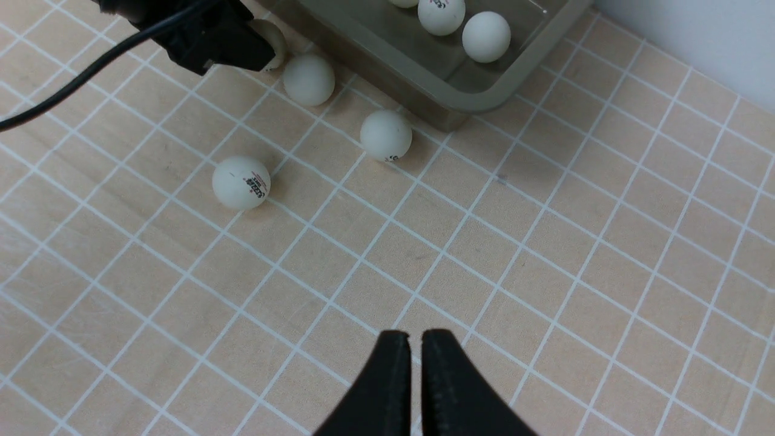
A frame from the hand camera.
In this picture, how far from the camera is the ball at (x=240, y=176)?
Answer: 38 centimetres
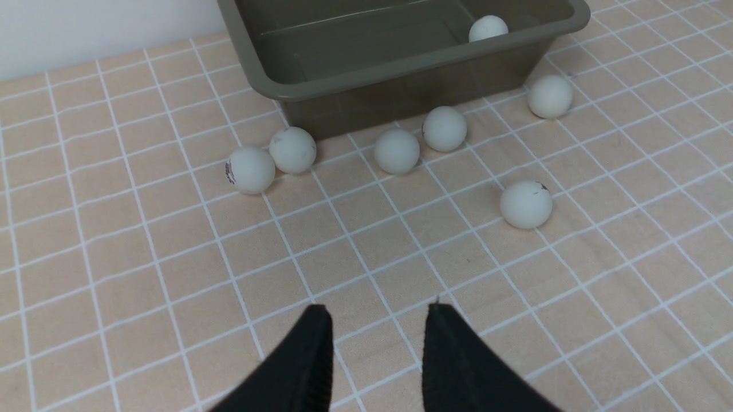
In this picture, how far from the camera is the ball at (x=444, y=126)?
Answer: 45 centimetres
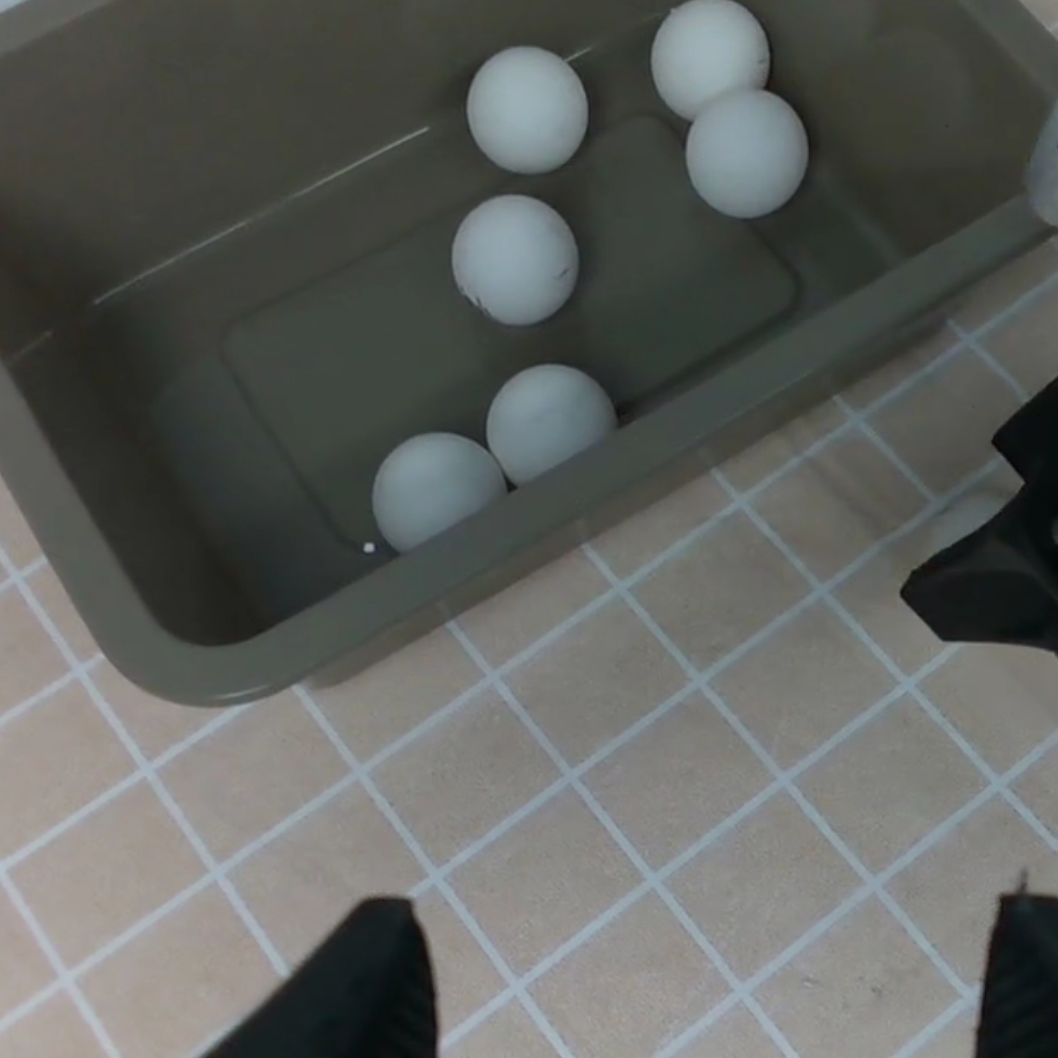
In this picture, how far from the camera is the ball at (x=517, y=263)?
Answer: 48 centimetres
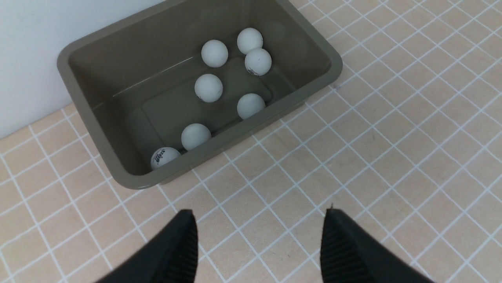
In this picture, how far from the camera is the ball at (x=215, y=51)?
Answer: 52 centimetres
